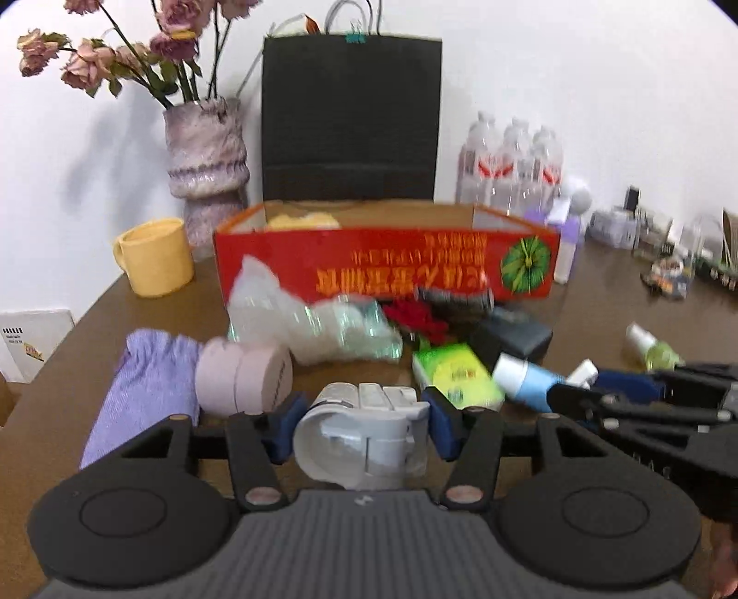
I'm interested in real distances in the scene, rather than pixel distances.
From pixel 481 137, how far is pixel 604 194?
0.365 meters

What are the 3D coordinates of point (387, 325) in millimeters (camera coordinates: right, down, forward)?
(16, 10, 269)

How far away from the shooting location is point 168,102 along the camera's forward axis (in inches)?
14.45

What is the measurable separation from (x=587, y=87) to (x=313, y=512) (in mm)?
801

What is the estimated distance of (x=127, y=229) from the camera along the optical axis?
1.809 ft

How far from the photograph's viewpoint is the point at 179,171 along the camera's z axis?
413 mm

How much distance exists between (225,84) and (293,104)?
16.8 cm

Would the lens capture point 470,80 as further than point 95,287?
No

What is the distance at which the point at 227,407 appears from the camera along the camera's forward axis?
0.630 ft

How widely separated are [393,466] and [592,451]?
0.068m

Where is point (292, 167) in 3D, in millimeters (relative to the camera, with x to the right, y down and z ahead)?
(-103, -201, 443)

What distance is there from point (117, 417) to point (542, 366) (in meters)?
0.353

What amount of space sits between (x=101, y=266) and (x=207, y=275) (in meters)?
0.397

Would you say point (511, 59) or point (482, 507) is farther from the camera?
point (511, 59)

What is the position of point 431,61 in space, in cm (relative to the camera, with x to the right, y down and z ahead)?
(8.8, -34.1, 37.4)

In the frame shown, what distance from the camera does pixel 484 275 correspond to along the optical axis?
30.0 centimetres

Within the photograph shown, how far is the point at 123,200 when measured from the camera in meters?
0.523

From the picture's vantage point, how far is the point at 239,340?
7.66 inches

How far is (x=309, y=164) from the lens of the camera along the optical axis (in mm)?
443

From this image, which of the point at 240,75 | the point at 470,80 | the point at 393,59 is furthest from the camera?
the point at 470,80

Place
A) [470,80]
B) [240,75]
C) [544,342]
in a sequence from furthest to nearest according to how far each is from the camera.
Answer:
1. [470,80]
2. [240,75]
3. [544,342]

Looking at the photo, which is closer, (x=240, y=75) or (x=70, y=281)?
(x=240, y=75)

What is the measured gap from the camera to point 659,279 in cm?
44.1
